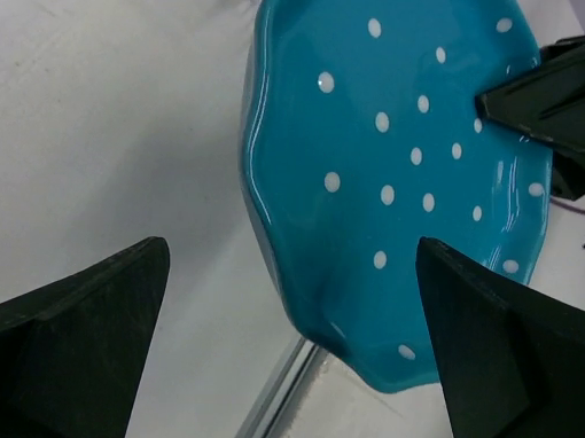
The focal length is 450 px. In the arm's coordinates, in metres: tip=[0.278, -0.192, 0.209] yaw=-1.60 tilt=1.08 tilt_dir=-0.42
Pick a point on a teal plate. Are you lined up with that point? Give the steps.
Teal plate: at (369, 155)
Spot straight below the gripper: (290, 248)
Offset right in the image ≈ 0.041 m
Offset up in the image ≈ 0.036 m
Image right, in the arm's axes = (cos(yaw), sin(yaw)) = (cos(-1.60), sin(-1.60)) = (-0.029, -1.000)
Image up, in the arm's axes = (-sin(yaw), cos(yaw)) = (1.000, -0.029)
Move = offset right × image right + offset up × image up = 0.041 × (-0.029, -1.000) + 0.036 × (1.000, -0.029) = (0.035, -0.042) m
Target = tip + move = (0.278, -0.192) + (0.035, -0.042) = (0.313, -0.234) m
Length of the move = √(0.035² + (-0.042)²) = 0.055 m
Lined up (within 0.02 m)? 0.055 ≥ 0.02, so no
